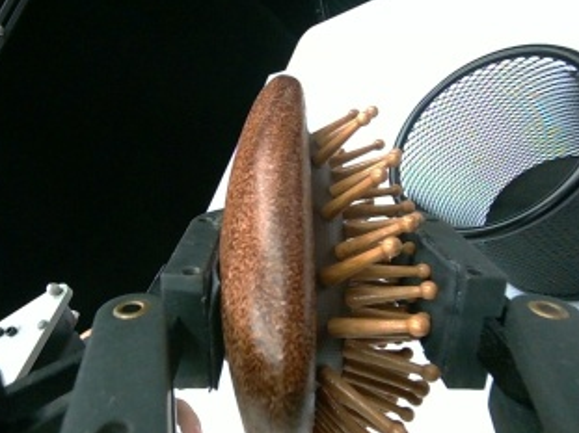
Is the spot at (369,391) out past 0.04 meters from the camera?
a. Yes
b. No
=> a
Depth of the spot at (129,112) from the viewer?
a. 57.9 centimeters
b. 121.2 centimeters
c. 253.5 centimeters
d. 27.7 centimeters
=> b
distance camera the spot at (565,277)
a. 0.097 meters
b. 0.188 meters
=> b
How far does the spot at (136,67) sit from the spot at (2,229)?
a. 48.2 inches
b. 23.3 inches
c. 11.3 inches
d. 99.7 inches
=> b
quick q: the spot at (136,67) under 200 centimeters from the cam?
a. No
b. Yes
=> b
